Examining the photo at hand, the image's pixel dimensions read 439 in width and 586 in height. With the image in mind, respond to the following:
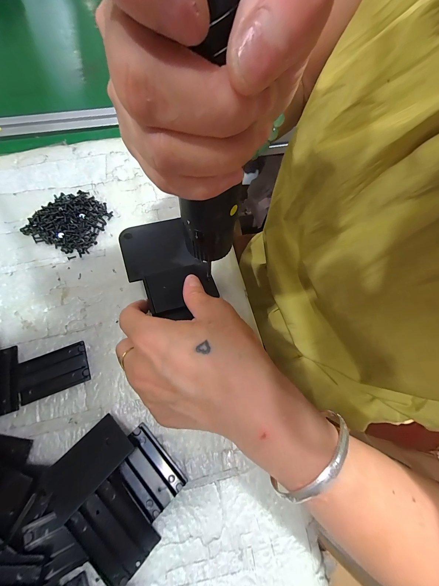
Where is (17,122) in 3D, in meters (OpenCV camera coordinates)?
(-0.285, -0.240, 0.337)

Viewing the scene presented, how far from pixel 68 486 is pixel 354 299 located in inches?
9.42

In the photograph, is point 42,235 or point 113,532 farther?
point 42,235

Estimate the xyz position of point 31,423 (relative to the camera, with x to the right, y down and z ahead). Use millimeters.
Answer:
(-151, 105, 192)

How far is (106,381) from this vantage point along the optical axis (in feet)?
0.674

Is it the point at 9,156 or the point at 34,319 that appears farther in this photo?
the point at 9,156

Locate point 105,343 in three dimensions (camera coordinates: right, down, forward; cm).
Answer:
(-10.3, 4.5, 21.7)

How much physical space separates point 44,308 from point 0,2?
26.77 inches

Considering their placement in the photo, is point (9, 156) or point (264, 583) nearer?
point (264, 583)

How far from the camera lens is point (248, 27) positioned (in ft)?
0.201

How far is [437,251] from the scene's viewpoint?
12.3 centimetres

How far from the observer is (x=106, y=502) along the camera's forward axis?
0.540ft

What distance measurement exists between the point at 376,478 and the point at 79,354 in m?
0.227

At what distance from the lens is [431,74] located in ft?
0.378

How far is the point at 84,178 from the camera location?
29.4 centimetres

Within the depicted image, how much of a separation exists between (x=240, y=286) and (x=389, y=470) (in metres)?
0.172

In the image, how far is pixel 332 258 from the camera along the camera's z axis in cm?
18.5

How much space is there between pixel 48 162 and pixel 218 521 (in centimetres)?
40.7

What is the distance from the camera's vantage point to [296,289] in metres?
0.271

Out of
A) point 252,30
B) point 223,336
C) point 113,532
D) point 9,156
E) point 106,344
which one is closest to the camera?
point 252,30

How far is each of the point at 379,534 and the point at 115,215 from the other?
1.067ft

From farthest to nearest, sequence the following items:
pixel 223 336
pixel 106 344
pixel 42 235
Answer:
pixel 42 235 → pixel 106 344 → pixel 223 336

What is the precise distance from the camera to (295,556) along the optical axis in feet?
0.538
